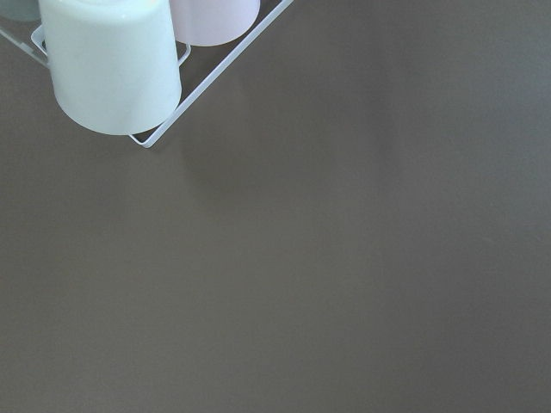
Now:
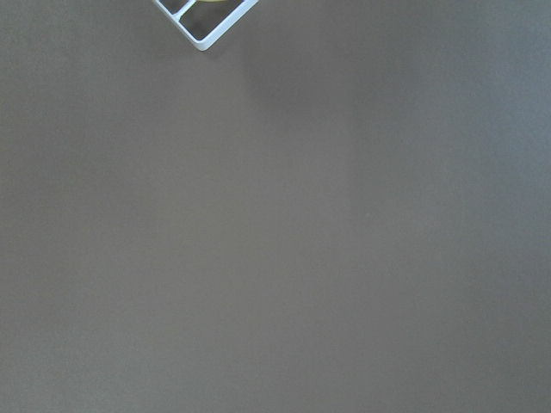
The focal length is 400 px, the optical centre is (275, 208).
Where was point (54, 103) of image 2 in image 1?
[25, 200]
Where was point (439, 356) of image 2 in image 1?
[369, 398]
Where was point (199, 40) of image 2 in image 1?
[142, 142]
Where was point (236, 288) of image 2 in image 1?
[187, 349]
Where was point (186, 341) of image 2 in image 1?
[146, 397]
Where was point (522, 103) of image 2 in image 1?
[424, 172]
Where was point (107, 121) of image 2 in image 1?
[70, 213]
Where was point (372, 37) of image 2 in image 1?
[290, 126]
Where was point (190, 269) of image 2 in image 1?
[146, 335]
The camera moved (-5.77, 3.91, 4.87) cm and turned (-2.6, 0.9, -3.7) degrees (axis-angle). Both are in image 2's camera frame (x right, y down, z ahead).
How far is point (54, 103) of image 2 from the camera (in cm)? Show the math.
Match in image 1: (25, 200)
Lens distortion: small
With the camera's turn undone = (25, 200) rotated by (2.6, -0.9, 3.7) degrees = (17, 165)
Shift in y = 165 − 103 = 62 px
Pixels from centre = 165 − 208 = -43 px
Depth = (focal length × move down − pixels from centre × move ahead) ÷ shift = (400 × 3.91 − (-43) × 4.87) ÷ 62 = (1564 − (-209.41)) ÷ 62 = 1773.41 ÷ 62 = 28.6 cm
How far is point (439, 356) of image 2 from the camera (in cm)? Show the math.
Match in image 1: (369, 398)
Lens distortion: small
With the camera's turn undone = (369, 398) rotated by (2.6, -0.9, 3.7) degrees = (349, 381)
Shift in x = 349 − 439 = -90 px
Pixels from centre = 349 − 275 = 74 px
Depth = (focal length × move right − pixels from centre × move ahead) ÷ shift = (400 × (-5.77) − 74 × 4.87) ÷ (-90) = (-2308 − 360.38) ÷ (-90) = -2668.38 ÷ (-90) = 29.6 cm
